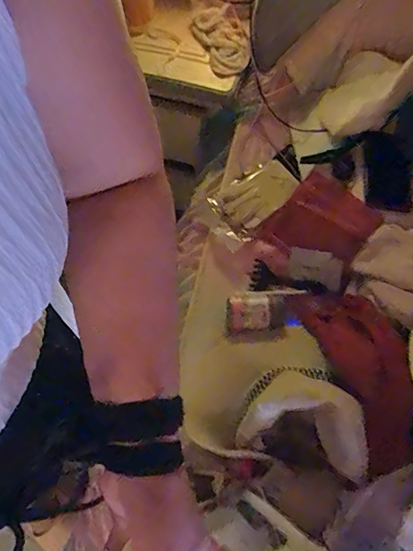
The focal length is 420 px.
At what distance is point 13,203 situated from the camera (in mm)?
190

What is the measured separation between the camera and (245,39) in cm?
81.4

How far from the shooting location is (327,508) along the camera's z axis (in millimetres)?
516

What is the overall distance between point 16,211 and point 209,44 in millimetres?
754

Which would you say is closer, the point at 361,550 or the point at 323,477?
the point at 361,550

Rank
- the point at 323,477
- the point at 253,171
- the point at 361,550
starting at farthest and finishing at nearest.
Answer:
the point at 253,171 > the point at 323,477 > the point at 361,550

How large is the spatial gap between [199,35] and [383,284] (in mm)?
589

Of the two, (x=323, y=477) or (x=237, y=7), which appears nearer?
(x=323, y=477)

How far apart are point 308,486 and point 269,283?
30.1 cm

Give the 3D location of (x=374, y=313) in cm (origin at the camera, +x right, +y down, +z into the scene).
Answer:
(24.4, 5.5, 61.4)

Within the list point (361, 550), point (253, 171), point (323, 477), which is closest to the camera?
point (361, 550)

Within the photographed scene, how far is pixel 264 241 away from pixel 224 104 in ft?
0.97

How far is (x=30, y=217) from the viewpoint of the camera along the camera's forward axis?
200 mm

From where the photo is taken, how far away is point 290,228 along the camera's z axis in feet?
2.38

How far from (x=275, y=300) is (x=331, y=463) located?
246 mm

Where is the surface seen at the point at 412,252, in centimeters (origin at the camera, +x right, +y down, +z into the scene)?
(31.0, -3.5, 63.7)

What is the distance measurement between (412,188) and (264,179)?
24.8cm

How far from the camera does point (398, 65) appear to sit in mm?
702

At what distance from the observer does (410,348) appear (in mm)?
542

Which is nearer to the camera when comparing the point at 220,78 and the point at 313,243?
the point at 313,243

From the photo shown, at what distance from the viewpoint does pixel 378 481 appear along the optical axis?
500 millimetres

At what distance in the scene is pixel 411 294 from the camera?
59.9cm

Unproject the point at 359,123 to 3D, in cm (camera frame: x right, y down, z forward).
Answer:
(28.6, -28.5, 79.2)
